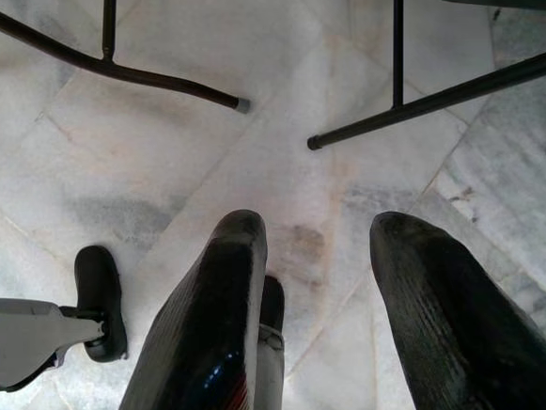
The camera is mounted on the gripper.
(1) Does the gap between the lens and the spot at [482, 199] exceed 1 m? Write 1 for yes and 0 for no.
Solution: 0
(2) Checking: how far is the spot at [360, 102] from my camera right now? No need to be exact.
Solution: 0.67 m
(3) Please give distance of the spot at [97, 282] from the spot at [343, 49]. No need to be exact.
Solution: 0.58 m
(4) Find the distance between the spot at [152, 244] and the spot at [99, 166]. No need to be exact.
Solution: 0.17 m
(5) What is the distance between the camera and the spot at [508, 22]? No need to be exact.
Solution: 0.69 m
(6) Depth of the spot at [97, 282] from the viewer? No need to be exact.
Solution: 0.61 m
(7) please estimate depth for the spot at [343, 49]
No need to be exact.
Solution: 0.68 m
(8) Report the depth value at the spot at [99, 166]. No need to be exact.
Solution: 0.66 m
